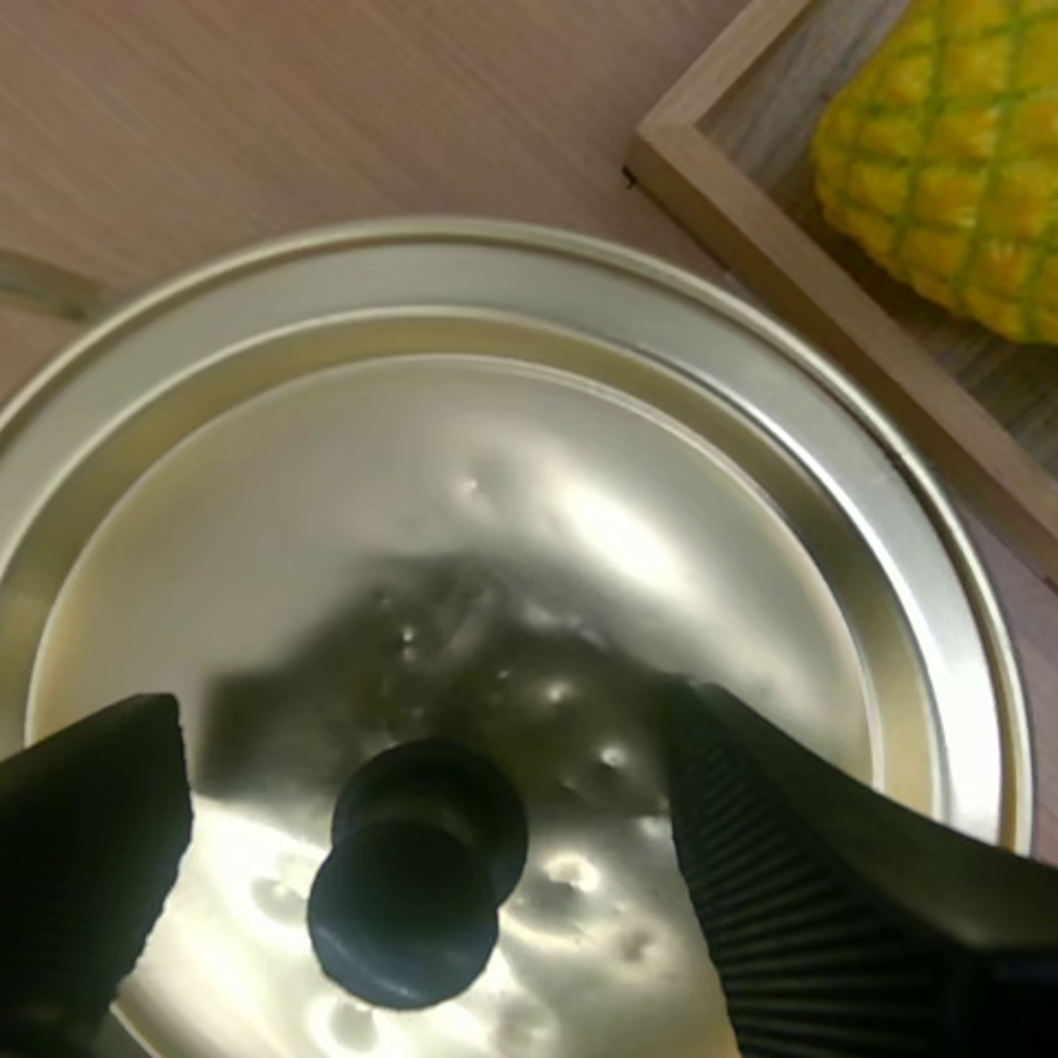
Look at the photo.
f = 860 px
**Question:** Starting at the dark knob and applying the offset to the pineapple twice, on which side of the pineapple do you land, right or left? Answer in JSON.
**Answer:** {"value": "right"}

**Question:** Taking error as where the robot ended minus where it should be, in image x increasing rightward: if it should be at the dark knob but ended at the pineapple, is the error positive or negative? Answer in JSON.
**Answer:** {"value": "positive"}

